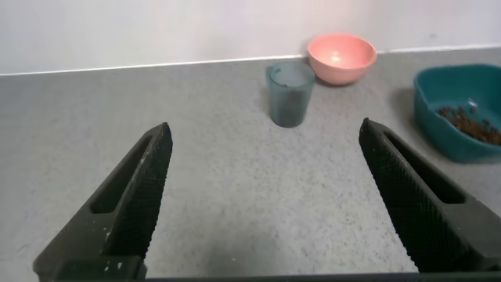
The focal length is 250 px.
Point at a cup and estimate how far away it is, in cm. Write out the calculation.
Position in the image: (290, 74)
Edge pixels: (290, 62), (290, 127)
Apparent size = 127 − 62 = 65 px
True size ≈ 12.6 cm
Depth = focal length × true size / apparent size = 250 × 12.6 / 65 = 48.5 cm
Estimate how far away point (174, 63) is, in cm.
69.5
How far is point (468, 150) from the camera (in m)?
0.393
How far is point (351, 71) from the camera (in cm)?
52.4
